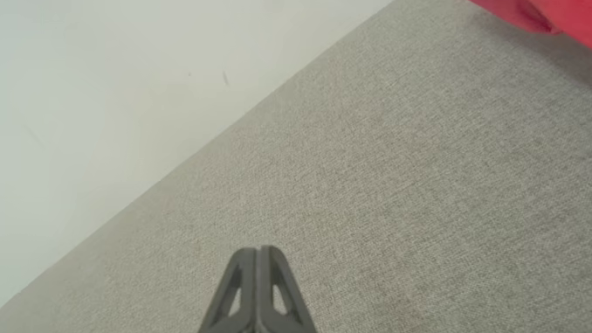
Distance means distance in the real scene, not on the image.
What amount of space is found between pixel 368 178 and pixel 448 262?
7.6cm

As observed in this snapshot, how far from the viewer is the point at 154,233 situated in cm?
37.6

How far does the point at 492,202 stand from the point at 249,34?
18.51 inches

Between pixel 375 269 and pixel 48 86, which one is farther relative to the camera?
pixel 48 86

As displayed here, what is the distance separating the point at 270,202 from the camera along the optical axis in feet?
0.947

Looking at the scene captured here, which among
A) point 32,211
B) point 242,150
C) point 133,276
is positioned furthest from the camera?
point 32,211

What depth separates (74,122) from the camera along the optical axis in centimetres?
62.5

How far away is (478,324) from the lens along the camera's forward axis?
15.4 cm

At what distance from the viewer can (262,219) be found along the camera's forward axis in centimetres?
28.0

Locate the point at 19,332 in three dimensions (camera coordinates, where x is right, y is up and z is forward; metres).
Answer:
(-0.307, -0.180, 0.430)

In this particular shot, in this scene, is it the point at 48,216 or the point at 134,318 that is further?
the point at 48,216

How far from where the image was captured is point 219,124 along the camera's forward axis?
2.115 feet

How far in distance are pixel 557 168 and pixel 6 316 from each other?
61.7 cm

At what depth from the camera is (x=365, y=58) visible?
358mm

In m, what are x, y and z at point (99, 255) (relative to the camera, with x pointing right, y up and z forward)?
(-0.208, -0.092, 0.432)

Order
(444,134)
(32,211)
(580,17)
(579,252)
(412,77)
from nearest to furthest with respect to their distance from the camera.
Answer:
(579,252) → (580,17) → (444,134) → (412,77) → (32,211)

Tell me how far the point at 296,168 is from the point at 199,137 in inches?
15.12

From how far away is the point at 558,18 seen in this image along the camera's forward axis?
0.622 ft

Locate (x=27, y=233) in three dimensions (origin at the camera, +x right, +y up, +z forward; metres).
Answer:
(-0.466, -0.112, 0.706)

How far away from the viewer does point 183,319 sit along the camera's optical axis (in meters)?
0.255

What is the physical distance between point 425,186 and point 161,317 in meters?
0.187

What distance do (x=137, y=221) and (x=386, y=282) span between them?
0.311 metres

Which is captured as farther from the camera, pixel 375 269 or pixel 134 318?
pixel 134 318
